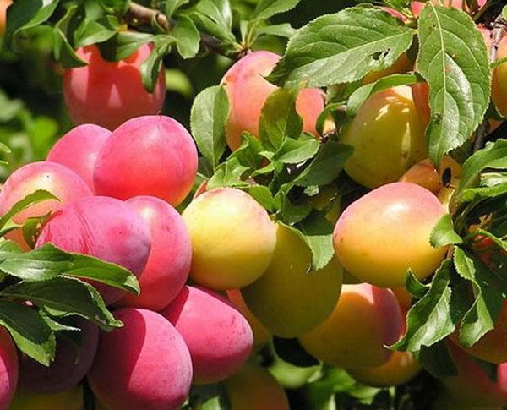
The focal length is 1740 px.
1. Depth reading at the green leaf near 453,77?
66.4 cm
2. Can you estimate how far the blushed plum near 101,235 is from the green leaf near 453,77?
14.8 cm
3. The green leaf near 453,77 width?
2.5 cm
